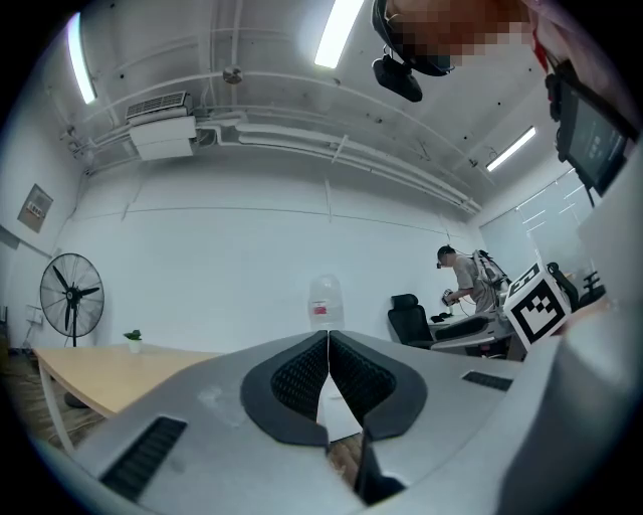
camera-to-spot at [299, 175] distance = 1.86 meters
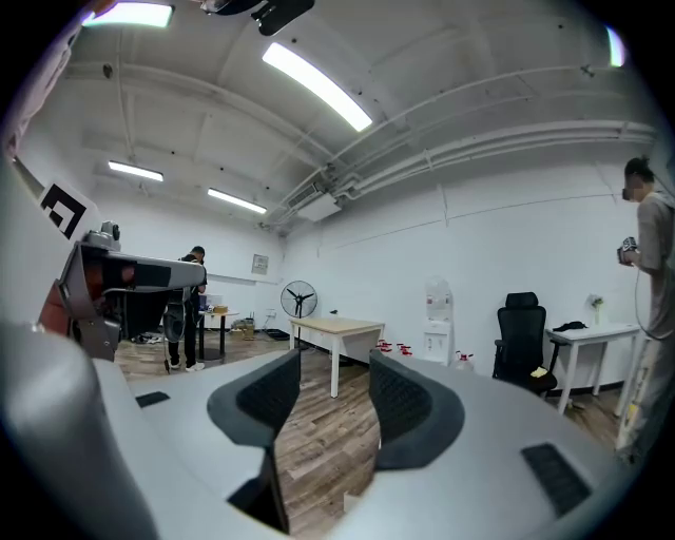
camera-to-spot at [266, 316] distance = 4.15 meters
